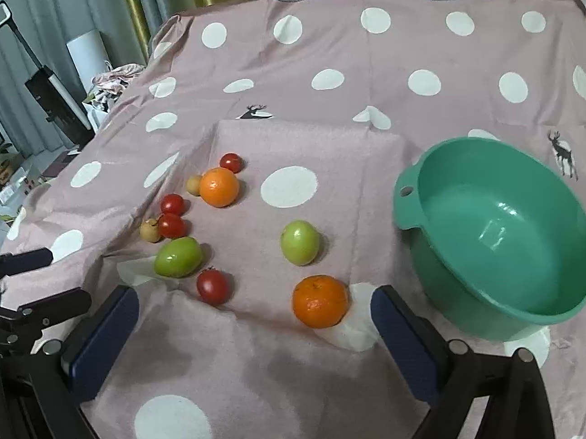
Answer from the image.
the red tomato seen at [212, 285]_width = 2.7 cm
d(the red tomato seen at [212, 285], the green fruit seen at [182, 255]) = 4.5 cm
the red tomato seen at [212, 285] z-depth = 23.3 cm
